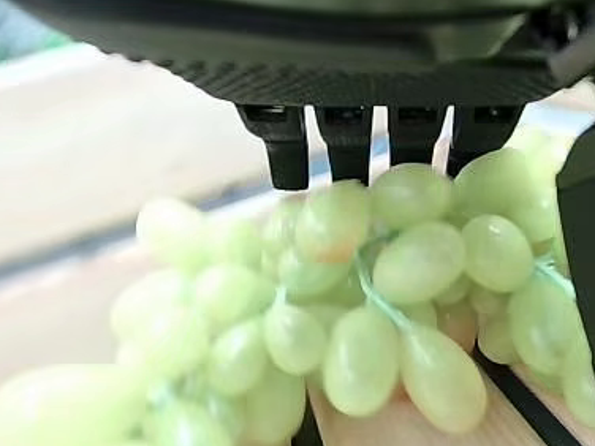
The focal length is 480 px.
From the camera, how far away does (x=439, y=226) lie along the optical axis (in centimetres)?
12.5

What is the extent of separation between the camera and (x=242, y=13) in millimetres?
61

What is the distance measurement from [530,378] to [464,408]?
0.092 feet

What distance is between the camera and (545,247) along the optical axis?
0.399ft

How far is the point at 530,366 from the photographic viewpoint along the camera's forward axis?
121mm

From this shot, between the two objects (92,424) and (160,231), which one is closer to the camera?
(92,424)

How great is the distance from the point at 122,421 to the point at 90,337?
2.95 inches

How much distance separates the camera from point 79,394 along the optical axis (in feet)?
0.420

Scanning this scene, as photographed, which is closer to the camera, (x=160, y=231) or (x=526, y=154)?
(x=526, y=154)

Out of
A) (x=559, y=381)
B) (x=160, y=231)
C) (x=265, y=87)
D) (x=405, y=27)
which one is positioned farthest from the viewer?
(x=160, y=231)

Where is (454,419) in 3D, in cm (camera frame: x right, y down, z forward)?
(4.2, 5.2, 11.9)

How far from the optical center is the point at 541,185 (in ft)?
0.403

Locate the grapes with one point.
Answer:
(364,301)

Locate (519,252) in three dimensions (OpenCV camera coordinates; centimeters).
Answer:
(5.8, 0.7, 11.8)

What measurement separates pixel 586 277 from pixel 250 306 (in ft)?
0.314

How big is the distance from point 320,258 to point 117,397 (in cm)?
6.4

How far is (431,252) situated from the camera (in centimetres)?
12.0

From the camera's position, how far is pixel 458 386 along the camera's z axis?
4.70 inches
